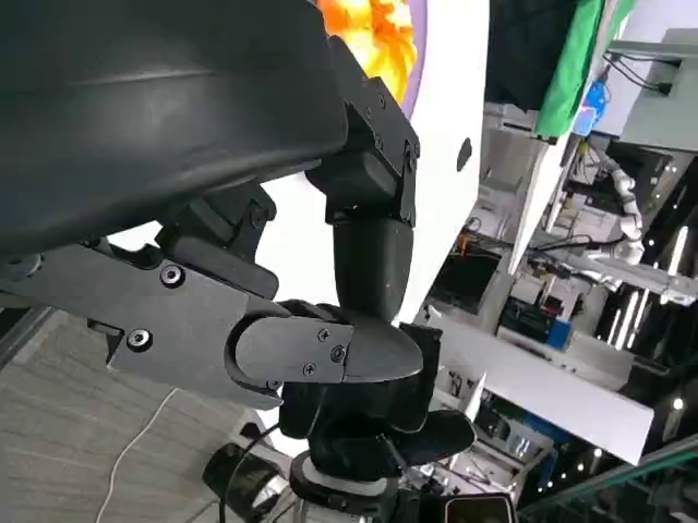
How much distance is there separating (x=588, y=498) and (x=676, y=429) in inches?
37.86

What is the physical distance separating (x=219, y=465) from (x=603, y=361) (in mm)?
4372

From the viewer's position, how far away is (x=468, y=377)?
3.259 m

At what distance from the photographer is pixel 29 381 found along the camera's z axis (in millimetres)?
931

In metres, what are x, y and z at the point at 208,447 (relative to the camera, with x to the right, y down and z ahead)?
(-0.557, 0.707, 1.632)

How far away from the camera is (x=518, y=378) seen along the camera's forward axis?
311.2cm

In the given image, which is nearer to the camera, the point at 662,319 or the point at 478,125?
the point at 478,125

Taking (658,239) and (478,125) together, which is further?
(658,239)

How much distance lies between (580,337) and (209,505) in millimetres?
4286

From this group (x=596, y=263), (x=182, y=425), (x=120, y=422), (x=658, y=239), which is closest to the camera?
(x=120, y=422)

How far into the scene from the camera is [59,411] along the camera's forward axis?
1.014 meters

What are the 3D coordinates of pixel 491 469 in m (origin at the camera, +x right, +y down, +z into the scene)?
(1.330, 2.017, 4.158)

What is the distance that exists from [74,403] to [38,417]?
0.078 meters

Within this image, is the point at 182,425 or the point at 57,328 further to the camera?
the point at 182,425

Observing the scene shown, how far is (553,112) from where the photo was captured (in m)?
0.923

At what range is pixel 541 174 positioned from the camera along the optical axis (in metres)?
1.204

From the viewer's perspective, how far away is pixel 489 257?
2809mm

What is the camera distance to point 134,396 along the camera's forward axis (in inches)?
47.31

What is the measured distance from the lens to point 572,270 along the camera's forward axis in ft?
8.251

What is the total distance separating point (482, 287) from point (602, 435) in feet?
4.226

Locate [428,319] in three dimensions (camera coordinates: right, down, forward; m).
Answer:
(0.595, 0.462, 3.502)

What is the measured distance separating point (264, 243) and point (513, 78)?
84.6 centimetres

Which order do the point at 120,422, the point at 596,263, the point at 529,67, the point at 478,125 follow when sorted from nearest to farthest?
1. the point at 478,125
2. the point at 529,67
3. the point at 120,422
4. the point at 596,263
